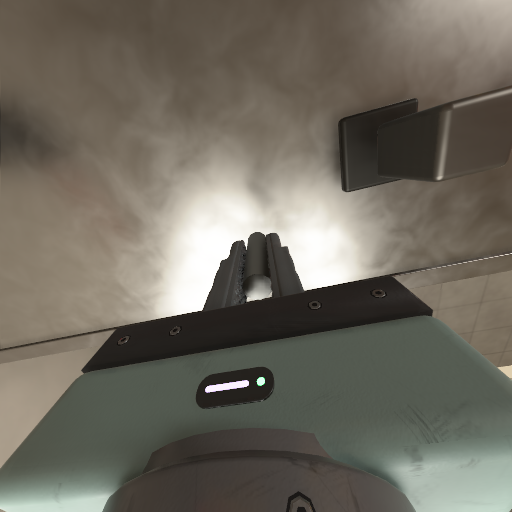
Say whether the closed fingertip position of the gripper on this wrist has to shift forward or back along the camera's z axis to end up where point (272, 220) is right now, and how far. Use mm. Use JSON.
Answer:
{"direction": "forward", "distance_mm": 159}

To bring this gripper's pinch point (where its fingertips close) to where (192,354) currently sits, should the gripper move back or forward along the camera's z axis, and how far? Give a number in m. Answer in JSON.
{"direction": "back", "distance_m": 0.125}

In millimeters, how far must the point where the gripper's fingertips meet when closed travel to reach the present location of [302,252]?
203

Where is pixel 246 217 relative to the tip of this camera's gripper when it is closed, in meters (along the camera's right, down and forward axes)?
(-0.018, -0.060, 0.157)

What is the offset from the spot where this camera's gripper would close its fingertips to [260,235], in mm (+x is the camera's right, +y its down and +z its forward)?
(3, -13, 6)

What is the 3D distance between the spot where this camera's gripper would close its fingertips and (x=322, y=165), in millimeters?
208

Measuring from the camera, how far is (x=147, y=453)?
4.0cm

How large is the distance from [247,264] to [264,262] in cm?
1.2

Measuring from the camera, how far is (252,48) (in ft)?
0.828

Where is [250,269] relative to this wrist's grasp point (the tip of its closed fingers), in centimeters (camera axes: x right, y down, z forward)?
(-0.5, 1.6, -5.4)

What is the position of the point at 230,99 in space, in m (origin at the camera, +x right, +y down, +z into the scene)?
(-0.035, -0.216, 0.274)

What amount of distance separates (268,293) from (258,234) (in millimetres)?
79

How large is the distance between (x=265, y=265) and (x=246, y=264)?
15 mm

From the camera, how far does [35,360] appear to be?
0.825 metres

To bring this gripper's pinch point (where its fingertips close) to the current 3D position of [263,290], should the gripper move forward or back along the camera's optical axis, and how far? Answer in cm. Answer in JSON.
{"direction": "back", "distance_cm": 5.7}

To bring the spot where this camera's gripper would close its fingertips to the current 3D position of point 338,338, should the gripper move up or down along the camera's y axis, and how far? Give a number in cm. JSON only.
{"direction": "down", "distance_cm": 2.9}

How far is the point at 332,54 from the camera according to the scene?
0.254 m

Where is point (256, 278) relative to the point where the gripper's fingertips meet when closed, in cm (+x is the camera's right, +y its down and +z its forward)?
(-0.1, 2.1, -6.0)

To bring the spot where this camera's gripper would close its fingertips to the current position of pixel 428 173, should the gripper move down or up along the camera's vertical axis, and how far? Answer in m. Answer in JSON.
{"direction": "up", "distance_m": 0.061}

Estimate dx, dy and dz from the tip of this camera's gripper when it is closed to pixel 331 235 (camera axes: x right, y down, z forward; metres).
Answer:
(0.134, -0.030, 0.170)
